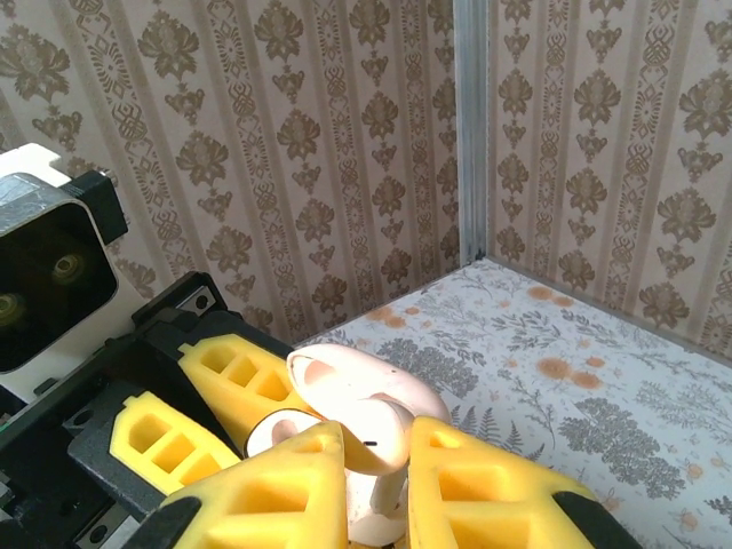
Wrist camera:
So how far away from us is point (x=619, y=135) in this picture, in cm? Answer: Approx. 60.3 centimeters.
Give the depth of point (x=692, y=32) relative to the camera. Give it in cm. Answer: Approx. 49.6 centimeters.
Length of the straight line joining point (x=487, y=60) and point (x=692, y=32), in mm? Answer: Approx. 309 millimeters.
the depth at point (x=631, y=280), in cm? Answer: Approx. 66.3 centimeters.
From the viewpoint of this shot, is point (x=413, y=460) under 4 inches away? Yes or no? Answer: Yes.
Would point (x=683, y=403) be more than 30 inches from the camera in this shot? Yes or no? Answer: No.
